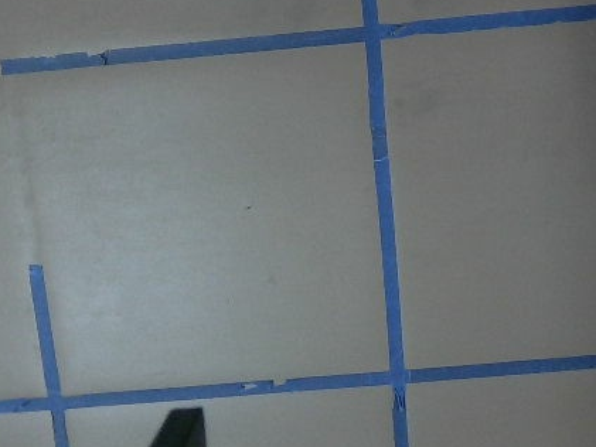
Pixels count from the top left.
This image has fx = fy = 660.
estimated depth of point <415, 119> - 431 millimetres
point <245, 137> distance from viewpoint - 445 millimetres
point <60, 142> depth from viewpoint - 458 millimetres
